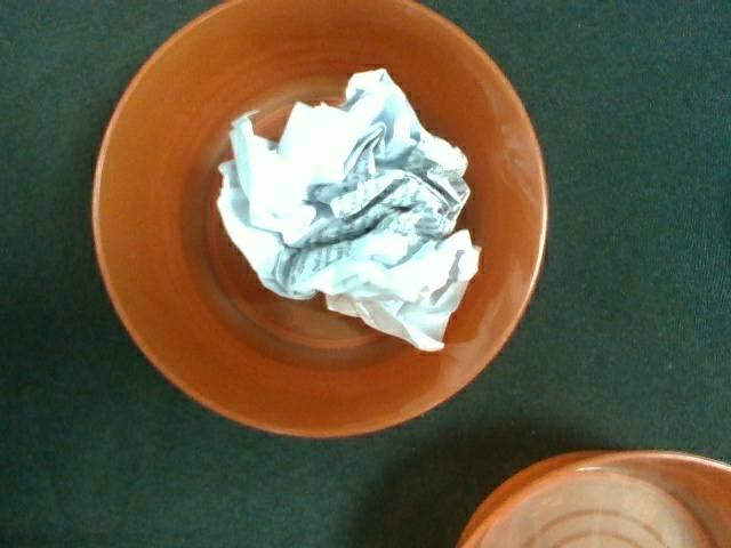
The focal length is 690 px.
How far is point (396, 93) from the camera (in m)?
0.178
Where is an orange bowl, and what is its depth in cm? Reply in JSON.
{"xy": [282, 365], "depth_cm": 21.3}
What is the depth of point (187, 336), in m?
0.197
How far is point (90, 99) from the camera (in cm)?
22.8
